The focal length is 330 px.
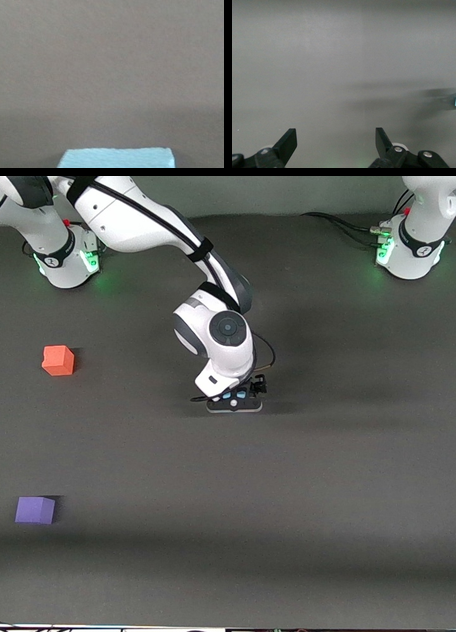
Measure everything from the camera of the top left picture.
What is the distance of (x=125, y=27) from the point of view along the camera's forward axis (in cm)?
17.4

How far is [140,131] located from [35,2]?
0.293 ft

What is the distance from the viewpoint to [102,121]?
0.181 m

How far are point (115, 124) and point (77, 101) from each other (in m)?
0.024

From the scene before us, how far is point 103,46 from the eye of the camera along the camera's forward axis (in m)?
0.176

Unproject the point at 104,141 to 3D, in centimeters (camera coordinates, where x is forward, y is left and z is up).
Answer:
(18.2, 0.4, -3.2)

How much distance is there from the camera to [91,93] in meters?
0.179

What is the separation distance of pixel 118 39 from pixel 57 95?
0.148 ft

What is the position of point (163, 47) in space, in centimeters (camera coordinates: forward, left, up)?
(17.5, -2.8, 1.9)

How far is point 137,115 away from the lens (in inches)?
7.10

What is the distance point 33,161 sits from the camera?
0.185 metres

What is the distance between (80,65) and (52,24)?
0.026 m

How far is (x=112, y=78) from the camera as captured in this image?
0.178 metres

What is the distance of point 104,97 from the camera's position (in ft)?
0.588

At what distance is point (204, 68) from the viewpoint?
0.579ft

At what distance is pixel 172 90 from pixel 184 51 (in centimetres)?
2.2

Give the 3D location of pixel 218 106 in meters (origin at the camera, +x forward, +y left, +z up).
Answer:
(0.179, -0.059, -0.012)

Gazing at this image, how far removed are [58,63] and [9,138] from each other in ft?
0.166
